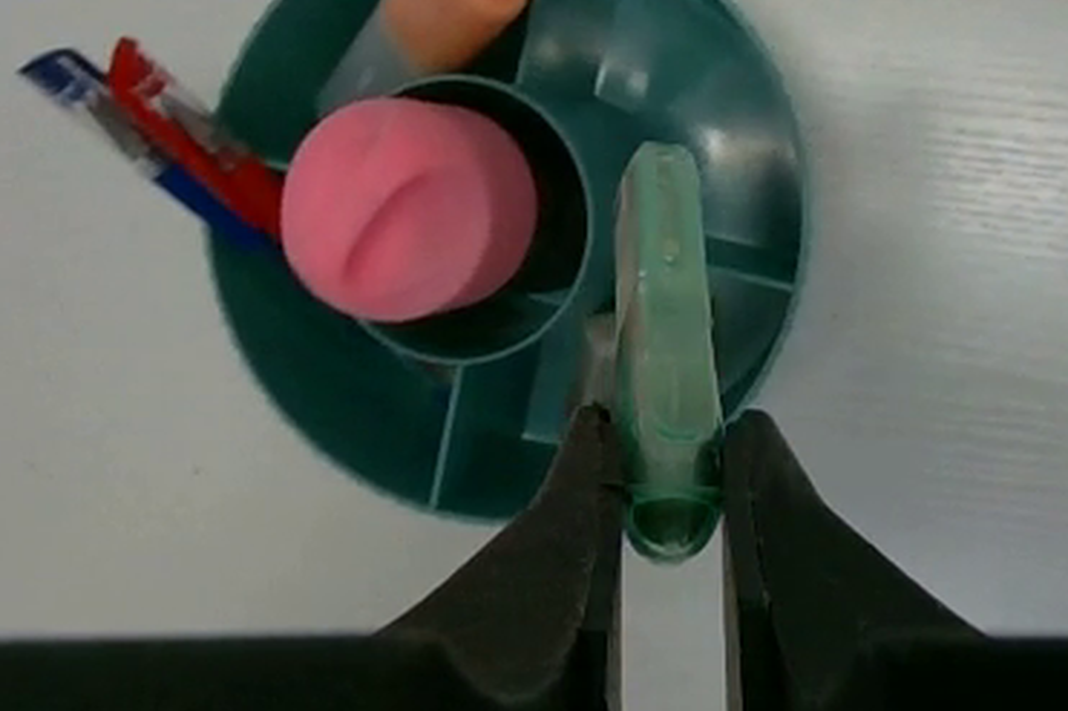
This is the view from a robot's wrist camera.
Suppose the red pen at <182, 128> gets towed away from the translucent mint-green plastic stub at <669, 413>. Which side of the red pen at <182, 128> is at the front, right or left? Format: JSON

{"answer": "left"}

Is pulling the red pen at <182, 128> to the left in the photo a way to move it away from the translucent mint-green plastic stub at <669, 413>? Format: JSON

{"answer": "yes"}

Treated as a south-up map, would the translucent mint-green plastic stub at <669, 413> lie to the north of the red pen at <182, 128>? Format: JSON

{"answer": "yes"}

